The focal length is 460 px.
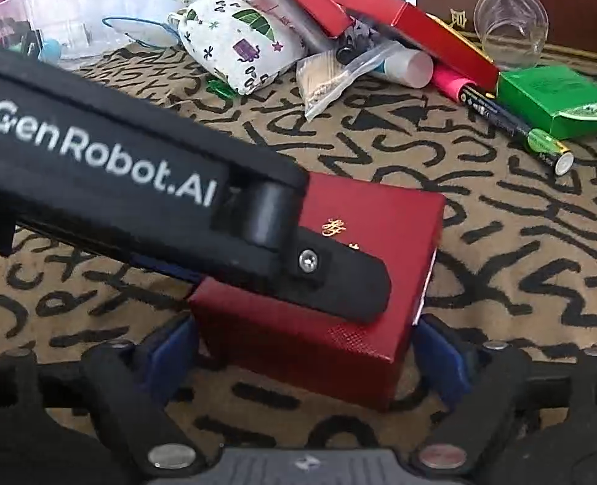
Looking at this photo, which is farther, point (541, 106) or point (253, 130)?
point (253, 130)

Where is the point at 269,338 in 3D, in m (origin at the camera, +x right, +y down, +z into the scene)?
(-0.008, 0.026, 0.124)

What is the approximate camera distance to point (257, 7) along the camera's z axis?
35.3 cm

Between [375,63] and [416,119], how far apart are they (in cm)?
5.3

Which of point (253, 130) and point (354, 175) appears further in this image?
point (253, 130)

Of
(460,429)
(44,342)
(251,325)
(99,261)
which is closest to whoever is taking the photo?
(460,429)

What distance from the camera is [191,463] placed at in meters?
0.057

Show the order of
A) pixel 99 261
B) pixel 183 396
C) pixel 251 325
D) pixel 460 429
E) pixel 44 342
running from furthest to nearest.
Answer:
pixel 99 261 > pixel 44 342 > pixel 183 396 > pixel 251 325 > pixel 460 429

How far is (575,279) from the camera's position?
16.4cm

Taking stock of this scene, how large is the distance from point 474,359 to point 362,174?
0.521 ft

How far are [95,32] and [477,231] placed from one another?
593mm

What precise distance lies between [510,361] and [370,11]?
0.251 m

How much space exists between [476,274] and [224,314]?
105mm

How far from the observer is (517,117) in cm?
24.4

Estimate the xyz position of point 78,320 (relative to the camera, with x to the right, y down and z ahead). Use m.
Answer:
(-0.095, 0.035, 0.180)

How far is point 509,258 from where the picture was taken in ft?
0.589

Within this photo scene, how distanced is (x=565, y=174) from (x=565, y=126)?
0.033 m

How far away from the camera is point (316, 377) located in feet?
0.449

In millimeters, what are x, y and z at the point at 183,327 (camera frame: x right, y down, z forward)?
(-31, 23, 120)

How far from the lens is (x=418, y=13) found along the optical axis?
24.4 centimetres

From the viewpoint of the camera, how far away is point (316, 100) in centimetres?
29.8

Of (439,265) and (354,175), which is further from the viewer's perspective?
(354,175)

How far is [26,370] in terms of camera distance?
0.250 feet
